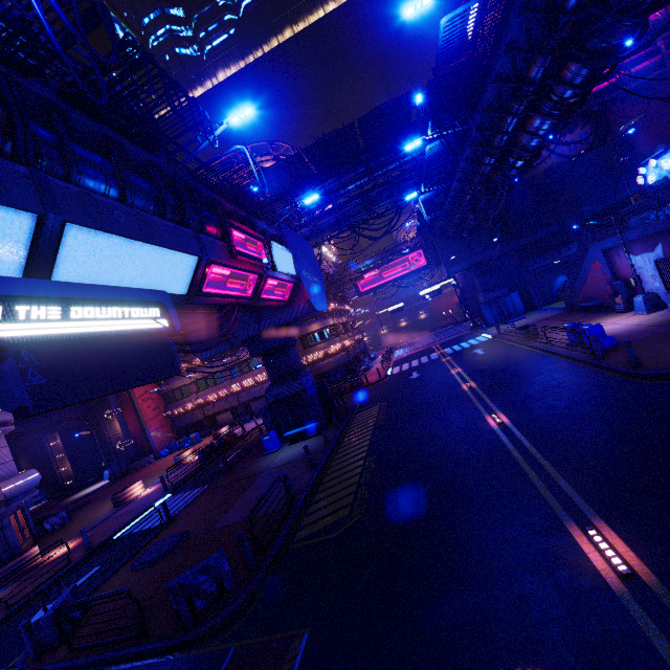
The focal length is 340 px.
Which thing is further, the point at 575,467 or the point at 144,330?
the point at 575,467

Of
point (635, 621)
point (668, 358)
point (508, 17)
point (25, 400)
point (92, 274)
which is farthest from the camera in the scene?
point (668, 358)

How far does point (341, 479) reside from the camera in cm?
1347

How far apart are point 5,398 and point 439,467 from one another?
11.2m

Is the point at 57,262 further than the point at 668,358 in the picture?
No

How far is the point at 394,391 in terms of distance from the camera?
2586 centimetres

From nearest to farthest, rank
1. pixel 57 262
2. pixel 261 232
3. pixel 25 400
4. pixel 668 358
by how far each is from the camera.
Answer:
pixel 25 400, pixel 57 262, pixel 668 358, pixel 261 232

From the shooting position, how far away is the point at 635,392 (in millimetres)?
11117

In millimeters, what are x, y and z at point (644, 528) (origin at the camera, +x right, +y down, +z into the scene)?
(5667, 3538, 6137)

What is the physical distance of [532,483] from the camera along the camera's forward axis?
862cm

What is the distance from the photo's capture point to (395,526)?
9125 mm

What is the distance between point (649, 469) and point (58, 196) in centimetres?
1392

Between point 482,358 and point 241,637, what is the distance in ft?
73.4

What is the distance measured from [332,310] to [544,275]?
77.7ft

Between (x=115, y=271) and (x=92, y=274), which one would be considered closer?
(x=92, y=274)

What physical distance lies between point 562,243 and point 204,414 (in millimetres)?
45176

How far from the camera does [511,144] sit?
17.2 m

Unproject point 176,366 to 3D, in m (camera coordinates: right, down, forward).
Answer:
(-2.85, 0.57, 6.02)

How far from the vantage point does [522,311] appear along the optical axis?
36.8m

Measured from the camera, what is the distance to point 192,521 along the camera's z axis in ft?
48.8

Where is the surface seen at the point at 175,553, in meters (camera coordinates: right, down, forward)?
(-5.91, 8.08, 12.41)

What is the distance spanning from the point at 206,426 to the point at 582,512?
41275mm

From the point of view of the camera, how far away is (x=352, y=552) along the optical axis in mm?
8750
